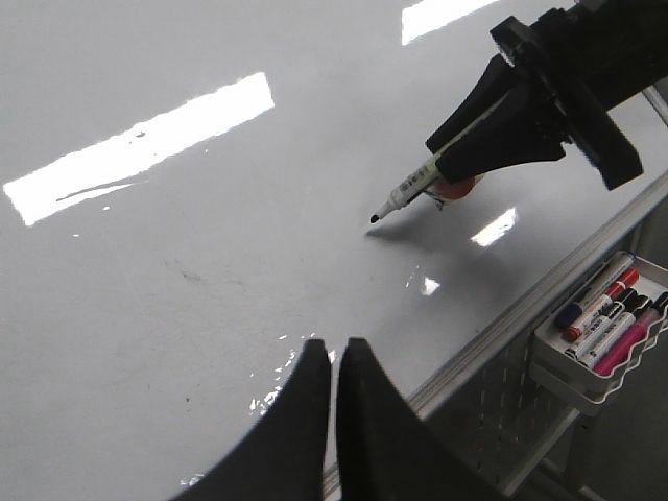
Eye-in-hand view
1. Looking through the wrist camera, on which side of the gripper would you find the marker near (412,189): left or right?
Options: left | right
right
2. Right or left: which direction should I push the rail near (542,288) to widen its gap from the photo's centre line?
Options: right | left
right
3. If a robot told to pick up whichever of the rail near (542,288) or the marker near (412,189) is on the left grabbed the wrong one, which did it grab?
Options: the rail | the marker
the rail
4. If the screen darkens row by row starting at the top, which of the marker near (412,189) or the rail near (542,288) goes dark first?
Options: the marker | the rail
the marker
